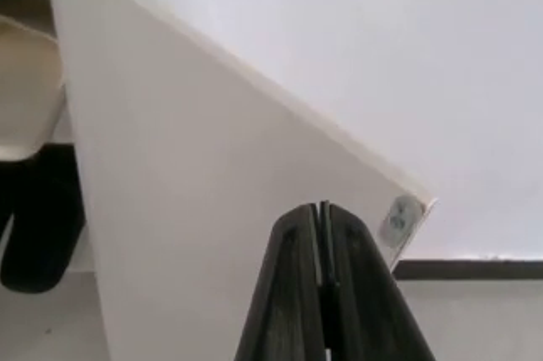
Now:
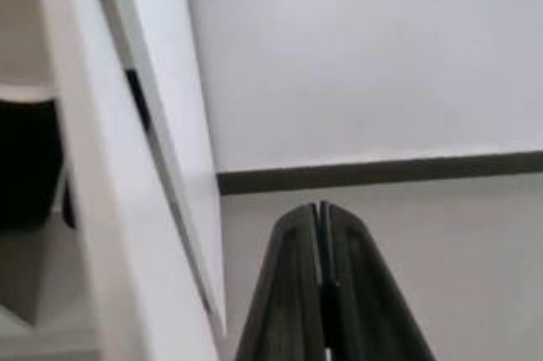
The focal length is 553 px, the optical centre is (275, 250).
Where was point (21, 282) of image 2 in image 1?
out of view
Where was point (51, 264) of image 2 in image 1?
out of view
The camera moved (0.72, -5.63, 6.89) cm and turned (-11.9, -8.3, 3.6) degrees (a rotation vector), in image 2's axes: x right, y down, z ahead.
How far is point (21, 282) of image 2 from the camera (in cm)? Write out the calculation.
In image 1: out of view, so can't triangulate
Estimated depth ~ 87.8 cm
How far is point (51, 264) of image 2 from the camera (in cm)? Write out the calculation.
In image 1: out of view, so can't triangulate
Estimated depth ~ 88.6 cm
